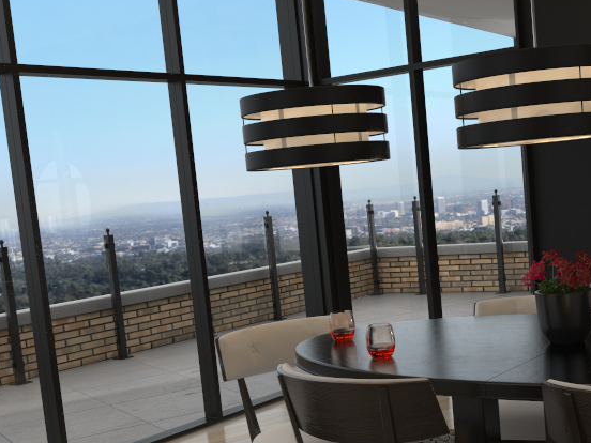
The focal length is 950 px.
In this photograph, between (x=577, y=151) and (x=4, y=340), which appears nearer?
(x=4, y=340)

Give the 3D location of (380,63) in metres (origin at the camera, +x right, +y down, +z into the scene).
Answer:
(0.55, -1.01, 6.18)

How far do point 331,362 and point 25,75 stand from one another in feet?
8.46

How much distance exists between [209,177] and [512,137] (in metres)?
3.21

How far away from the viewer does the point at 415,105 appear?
19.6ft

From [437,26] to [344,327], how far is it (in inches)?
119

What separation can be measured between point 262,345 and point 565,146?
256 centimetres

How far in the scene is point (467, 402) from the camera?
10.4 ft

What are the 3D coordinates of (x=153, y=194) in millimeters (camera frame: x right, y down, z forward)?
(-791, -147, 5425)

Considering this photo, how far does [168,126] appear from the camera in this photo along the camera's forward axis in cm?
554

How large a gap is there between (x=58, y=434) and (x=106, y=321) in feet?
2.15

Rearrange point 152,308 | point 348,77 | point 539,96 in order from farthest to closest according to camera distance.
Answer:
point 348,77 > point 152,308 > point 539,96

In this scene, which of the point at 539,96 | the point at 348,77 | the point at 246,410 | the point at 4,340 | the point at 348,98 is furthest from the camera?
the point at 348,77

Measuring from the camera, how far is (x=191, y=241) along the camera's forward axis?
562 cm

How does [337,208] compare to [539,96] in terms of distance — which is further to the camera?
[337,208]

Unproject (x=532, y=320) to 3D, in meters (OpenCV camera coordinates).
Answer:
(0.89, 0.37, 3.47)

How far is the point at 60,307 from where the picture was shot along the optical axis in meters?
4.90

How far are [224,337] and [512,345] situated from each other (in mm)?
1162

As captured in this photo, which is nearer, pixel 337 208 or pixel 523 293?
pixel 523 293

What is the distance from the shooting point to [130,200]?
5.29 meters

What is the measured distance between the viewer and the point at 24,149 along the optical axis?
474 cm

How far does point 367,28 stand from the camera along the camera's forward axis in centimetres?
621

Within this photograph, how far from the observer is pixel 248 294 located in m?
5.97
